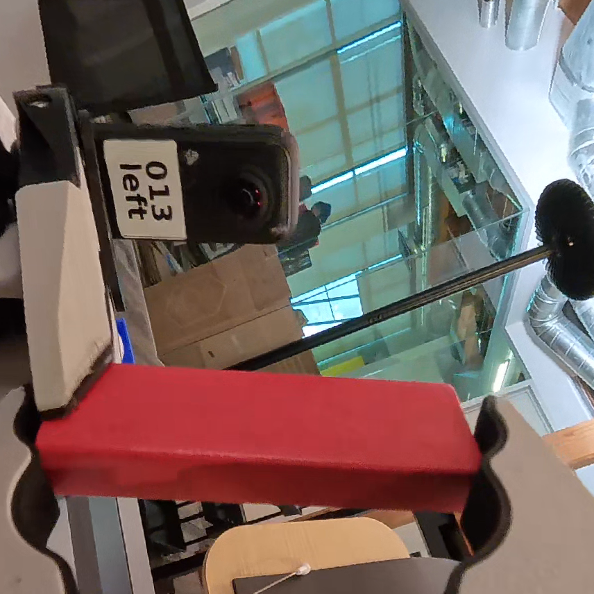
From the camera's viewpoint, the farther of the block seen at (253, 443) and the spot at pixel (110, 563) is the spot at pixel (110, 563).
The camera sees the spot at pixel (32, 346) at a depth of 11.4 cm.
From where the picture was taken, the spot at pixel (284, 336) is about 372.4 cm away.
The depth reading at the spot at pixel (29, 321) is 11.8 cm.
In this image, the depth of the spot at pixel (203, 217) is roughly 25.2 cm.
